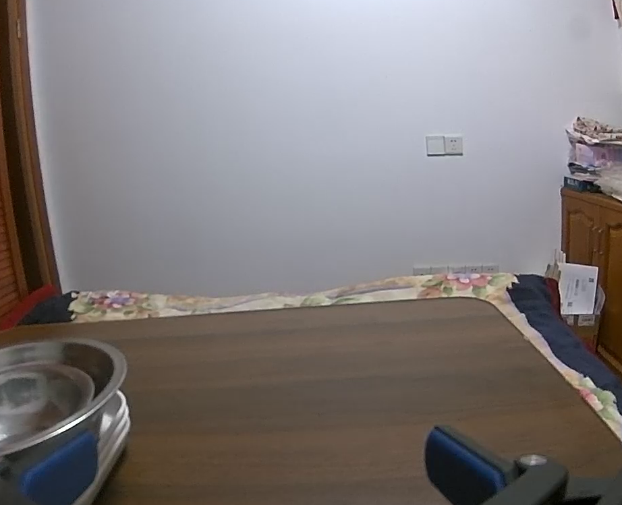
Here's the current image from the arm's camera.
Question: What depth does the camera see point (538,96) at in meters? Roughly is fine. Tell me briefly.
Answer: The camera is separated from point (538,96) by 2.0 meters.

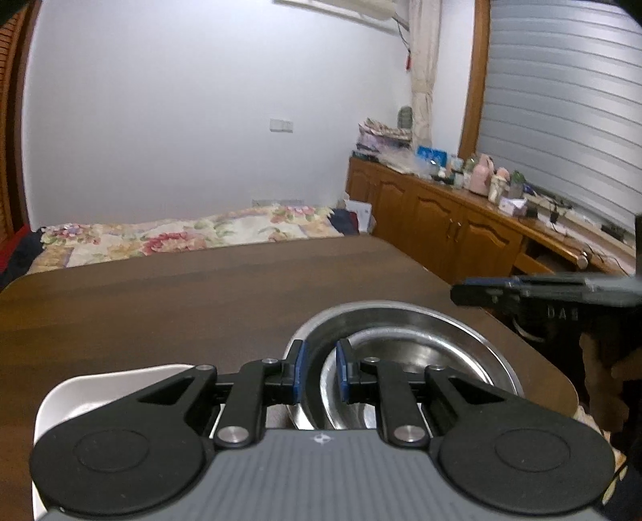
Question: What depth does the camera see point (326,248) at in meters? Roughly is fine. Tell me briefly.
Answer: The camera is separated from point (326,248) by 0.5 meters.

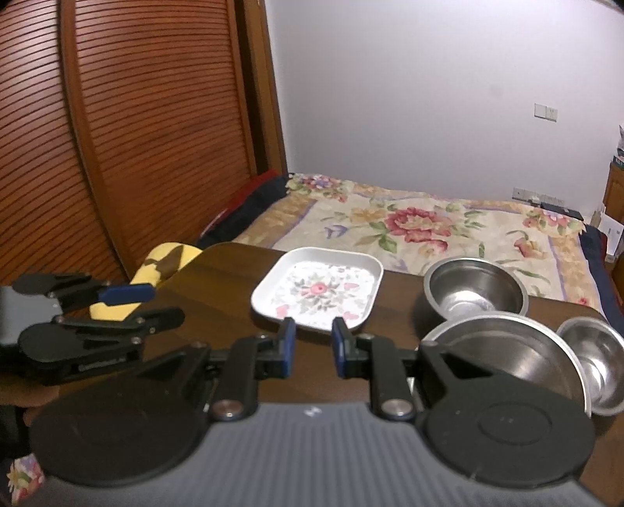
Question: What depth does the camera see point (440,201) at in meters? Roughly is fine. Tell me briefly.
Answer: The camera is separated from point (440,201) by 1.2 meters.

